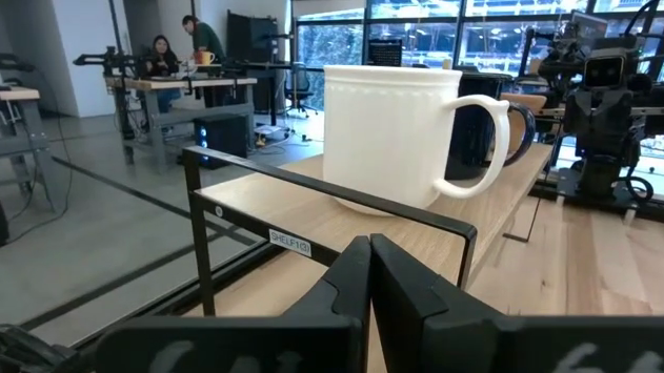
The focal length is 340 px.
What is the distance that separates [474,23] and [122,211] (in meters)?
3.860

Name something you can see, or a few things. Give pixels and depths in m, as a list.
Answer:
- white mug (390, 130): 0.195 m

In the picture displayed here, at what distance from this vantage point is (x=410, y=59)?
4.118 m

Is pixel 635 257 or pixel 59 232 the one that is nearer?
pixel 635 257

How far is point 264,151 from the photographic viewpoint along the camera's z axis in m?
3.504

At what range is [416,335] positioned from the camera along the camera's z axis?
0.205 ft

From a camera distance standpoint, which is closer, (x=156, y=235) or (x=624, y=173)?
(x=624, y=173)

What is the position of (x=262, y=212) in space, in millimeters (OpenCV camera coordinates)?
(-45, 17, 223)

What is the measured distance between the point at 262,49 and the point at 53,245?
2.657m

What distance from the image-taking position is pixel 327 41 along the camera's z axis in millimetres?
4552

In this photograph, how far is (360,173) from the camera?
214 millimetres

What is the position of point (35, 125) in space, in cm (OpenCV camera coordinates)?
(-169.2, -34.8, 194.9)

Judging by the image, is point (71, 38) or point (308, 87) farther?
point (308, 87)

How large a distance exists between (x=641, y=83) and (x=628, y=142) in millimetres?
114

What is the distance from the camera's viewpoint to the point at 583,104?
492mm

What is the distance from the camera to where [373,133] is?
0.200m

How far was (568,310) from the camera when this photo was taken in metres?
0.359

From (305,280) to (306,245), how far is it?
21.7 centimetres
